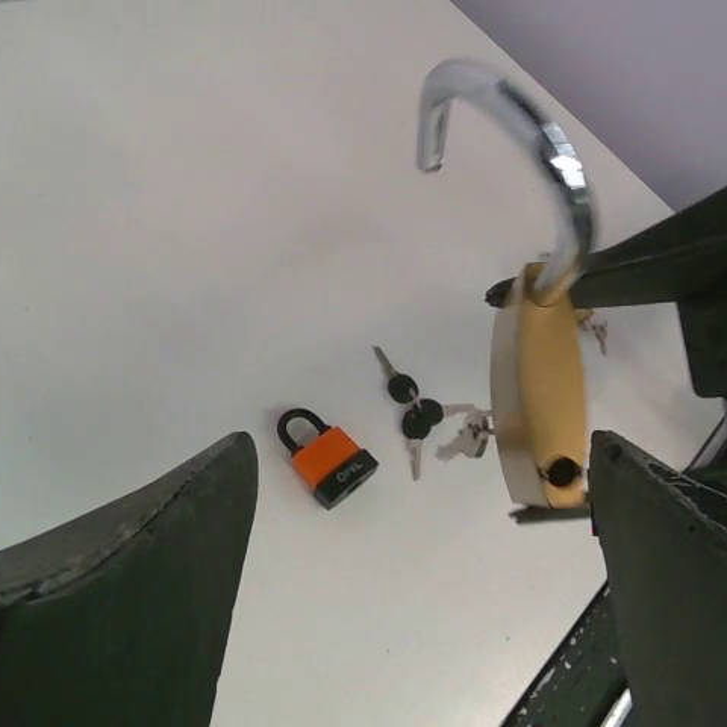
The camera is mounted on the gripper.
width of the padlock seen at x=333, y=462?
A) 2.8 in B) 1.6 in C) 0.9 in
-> B
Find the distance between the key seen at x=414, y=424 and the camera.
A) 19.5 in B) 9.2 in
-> A
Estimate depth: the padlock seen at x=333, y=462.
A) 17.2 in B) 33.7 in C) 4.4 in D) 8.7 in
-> A
